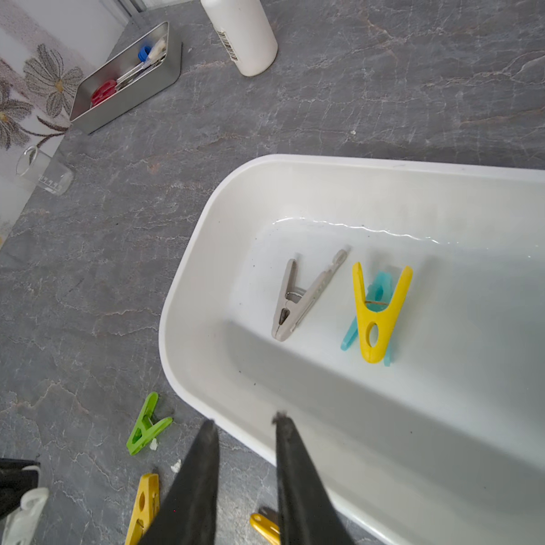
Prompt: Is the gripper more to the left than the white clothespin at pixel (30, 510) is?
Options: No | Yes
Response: No

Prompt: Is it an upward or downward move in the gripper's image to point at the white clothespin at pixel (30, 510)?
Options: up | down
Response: down

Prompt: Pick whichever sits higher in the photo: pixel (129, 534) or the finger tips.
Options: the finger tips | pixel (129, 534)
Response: the finger tips

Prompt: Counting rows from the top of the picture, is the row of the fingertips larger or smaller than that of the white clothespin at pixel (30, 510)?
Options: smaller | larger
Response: smaller

